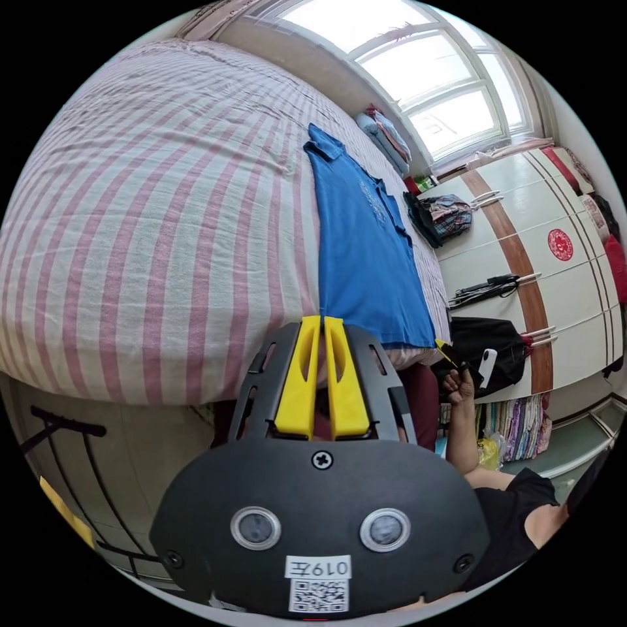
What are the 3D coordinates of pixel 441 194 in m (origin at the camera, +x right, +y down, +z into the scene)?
(1.860, -1.816, 1.967)

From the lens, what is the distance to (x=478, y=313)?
5.317 ft

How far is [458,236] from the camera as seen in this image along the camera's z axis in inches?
71.55

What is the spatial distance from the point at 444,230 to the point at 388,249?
79.79 inches

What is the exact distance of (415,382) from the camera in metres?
0.596

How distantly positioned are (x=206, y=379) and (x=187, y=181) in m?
0.252

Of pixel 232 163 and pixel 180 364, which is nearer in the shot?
pixel 180 364

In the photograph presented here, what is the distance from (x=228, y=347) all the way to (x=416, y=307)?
60.8cm

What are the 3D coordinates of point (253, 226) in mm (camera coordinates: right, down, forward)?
(-87, -128, 231)

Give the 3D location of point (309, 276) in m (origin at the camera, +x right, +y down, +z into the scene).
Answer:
(-0.008, -0.065, 0.285)

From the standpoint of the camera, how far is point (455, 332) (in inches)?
65.64

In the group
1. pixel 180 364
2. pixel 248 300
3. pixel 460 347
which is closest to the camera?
pixel 180 364

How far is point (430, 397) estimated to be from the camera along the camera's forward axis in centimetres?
57.7

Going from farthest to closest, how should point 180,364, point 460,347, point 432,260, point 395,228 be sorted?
1. point 460,347
2. point 432,260
3. point 395,228
4. point 180,364

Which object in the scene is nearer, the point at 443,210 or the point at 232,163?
the point at 232,163

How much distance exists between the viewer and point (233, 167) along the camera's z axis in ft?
0.752

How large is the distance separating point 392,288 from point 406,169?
2160 mm

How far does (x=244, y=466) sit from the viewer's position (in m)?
0.043

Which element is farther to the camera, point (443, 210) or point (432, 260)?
point (443, 210)

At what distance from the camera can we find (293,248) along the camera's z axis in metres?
0.274

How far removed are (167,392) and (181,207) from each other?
0.210 meters

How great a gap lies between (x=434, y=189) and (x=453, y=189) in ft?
1.023

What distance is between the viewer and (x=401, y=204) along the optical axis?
3.443 feet
